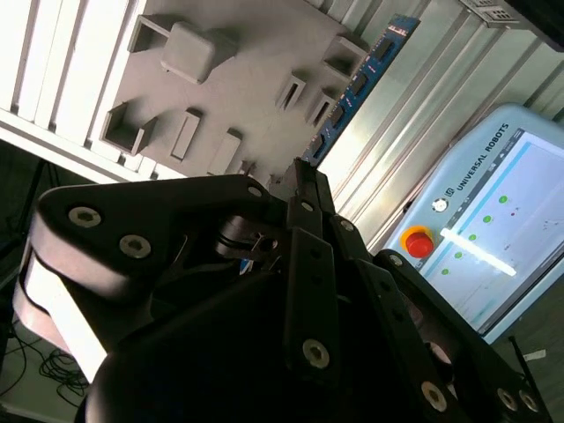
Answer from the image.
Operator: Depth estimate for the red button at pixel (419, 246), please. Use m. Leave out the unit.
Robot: 0.391
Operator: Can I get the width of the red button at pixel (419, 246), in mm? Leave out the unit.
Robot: 29
